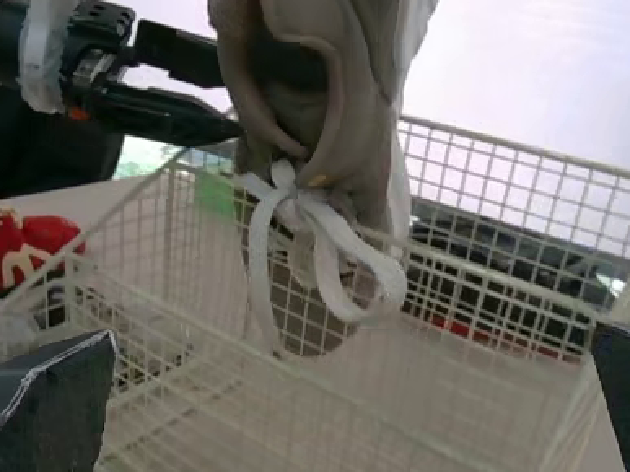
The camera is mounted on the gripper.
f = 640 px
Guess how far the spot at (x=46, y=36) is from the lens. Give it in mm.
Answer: approximately 326mm
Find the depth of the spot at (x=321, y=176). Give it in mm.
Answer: approximately 263mm
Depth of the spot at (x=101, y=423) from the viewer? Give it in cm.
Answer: approximately 9.4cm
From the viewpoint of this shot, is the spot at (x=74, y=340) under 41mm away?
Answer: no
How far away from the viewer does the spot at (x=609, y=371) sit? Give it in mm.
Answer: approximately 95mm
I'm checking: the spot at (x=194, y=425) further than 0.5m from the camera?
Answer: no
